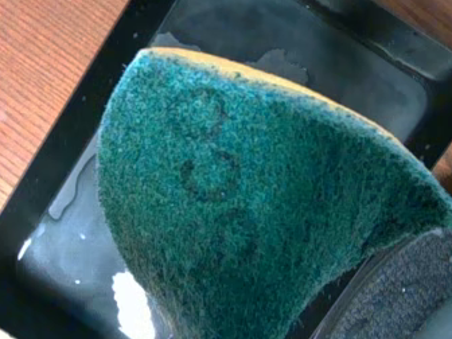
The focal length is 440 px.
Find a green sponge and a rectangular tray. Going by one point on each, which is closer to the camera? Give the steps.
Green sponge: pixel (262, 186), depth ≈ 6.6 cm
Rectangular tray: pixel (241, 2), depth ≈ 27.2 cm
Comparison: 6.6 < 27.2
Closer to the camera: green sponge
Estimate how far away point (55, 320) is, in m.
0.283
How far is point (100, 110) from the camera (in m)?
0.275
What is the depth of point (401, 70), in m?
0.269
